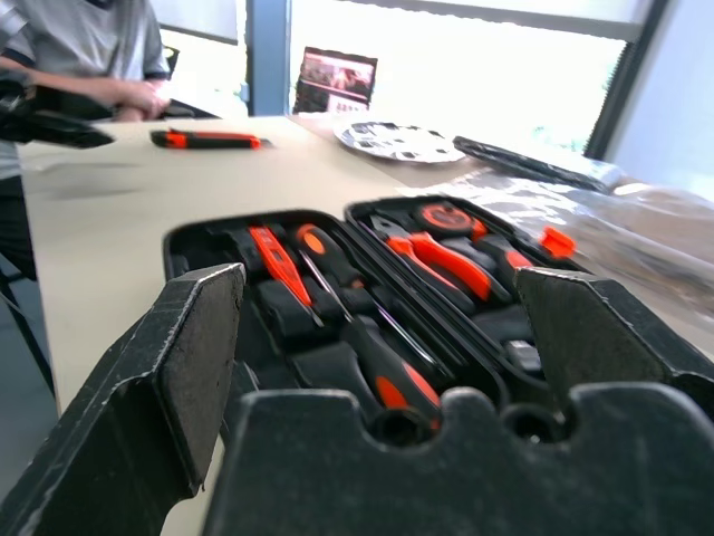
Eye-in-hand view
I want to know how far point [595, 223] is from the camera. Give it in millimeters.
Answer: About 424mm.
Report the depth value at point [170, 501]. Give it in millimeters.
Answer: About 64mm.
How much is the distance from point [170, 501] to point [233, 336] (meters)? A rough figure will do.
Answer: About 0.04m.
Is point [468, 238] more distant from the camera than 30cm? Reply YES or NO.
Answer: YES.
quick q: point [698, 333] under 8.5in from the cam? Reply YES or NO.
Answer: NO.
